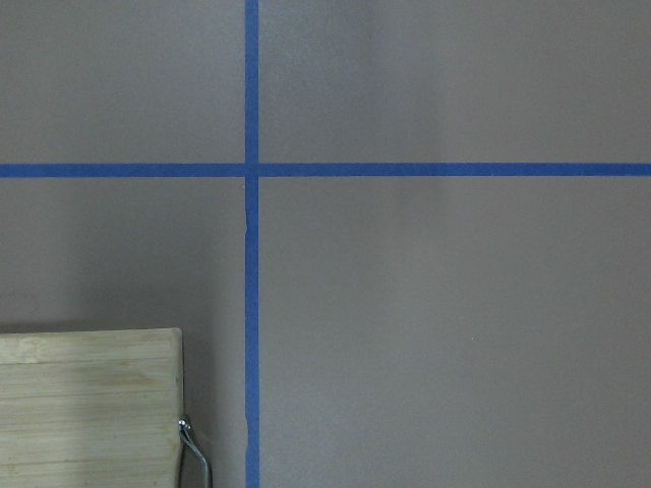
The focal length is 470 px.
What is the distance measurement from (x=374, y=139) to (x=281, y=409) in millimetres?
214

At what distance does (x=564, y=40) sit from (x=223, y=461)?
16.40 inches

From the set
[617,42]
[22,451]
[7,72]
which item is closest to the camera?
[22,451]

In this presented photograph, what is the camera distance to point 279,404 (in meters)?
0.348

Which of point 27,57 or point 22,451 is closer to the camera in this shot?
point 22,451

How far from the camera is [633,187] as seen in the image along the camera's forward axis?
1.221 ft

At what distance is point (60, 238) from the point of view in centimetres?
34.2

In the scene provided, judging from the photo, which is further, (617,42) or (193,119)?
(617,42)

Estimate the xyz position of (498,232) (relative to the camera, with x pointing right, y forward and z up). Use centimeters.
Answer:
(13.3, 36.4, 0.8)

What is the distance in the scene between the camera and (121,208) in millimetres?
346

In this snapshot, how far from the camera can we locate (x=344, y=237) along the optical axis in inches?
14.02

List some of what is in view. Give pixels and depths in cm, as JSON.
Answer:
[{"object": "metal handle", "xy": [194, 451], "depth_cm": 33.2}]

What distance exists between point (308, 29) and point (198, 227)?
0.172m

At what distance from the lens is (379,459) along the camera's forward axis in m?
0.352

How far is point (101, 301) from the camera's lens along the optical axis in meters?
0.342

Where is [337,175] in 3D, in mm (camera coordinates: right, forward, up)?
(8, 357, 51)

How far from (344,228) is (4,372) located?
0.838ft

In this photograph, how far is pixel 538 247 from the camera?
14.39 inches
